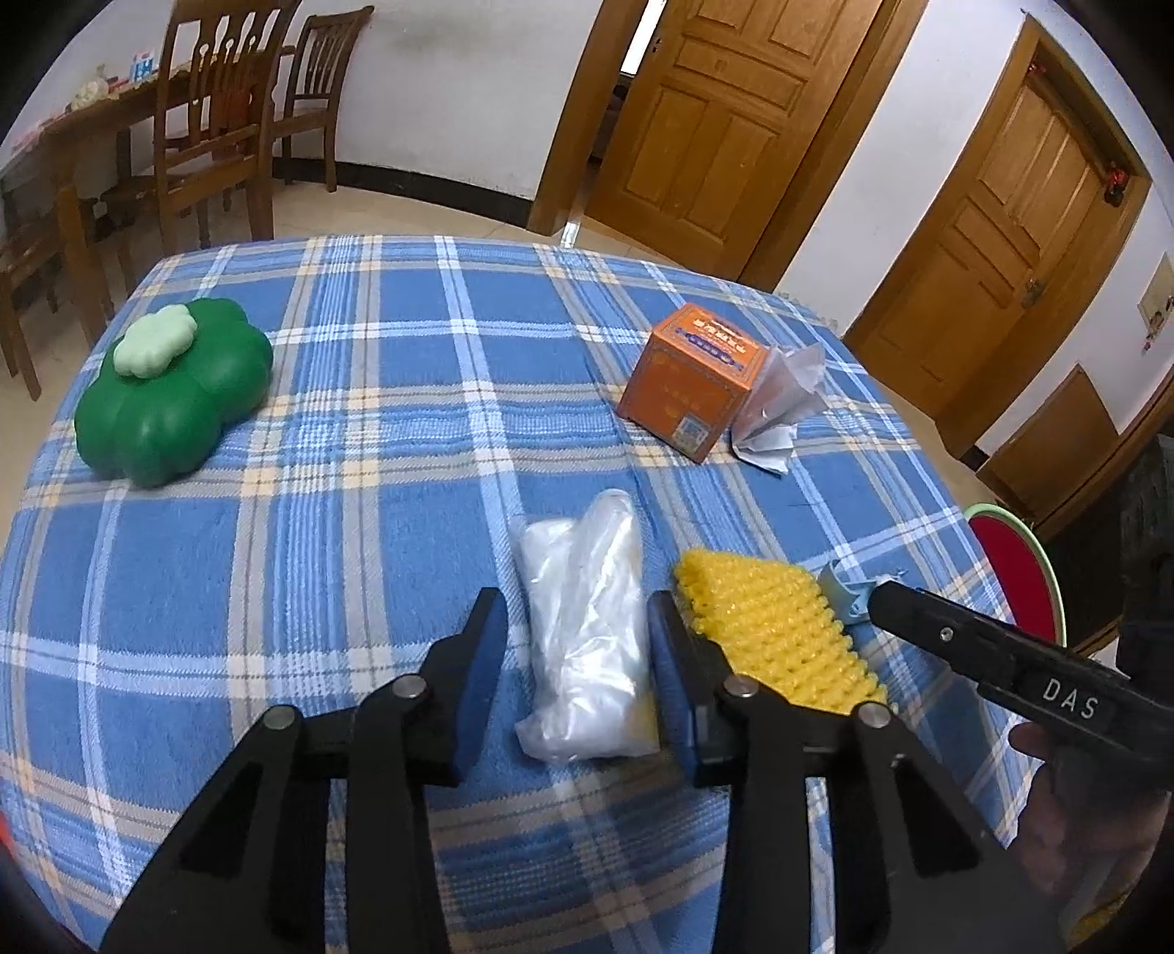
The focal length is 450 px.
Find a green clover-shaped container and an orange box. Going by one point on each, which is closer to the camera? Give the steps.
Green clover-shaped container: at (230, 349), depth ~ 12.5 cm
Orange box: at (695, 372), depth ~ 16.5 cm
Comparison: 12.5 < 16.5
Answer: green clover-shaped container
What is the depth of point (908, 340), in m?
1.623
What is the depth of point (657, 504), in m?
0.171
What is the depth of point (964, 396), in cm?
164.5
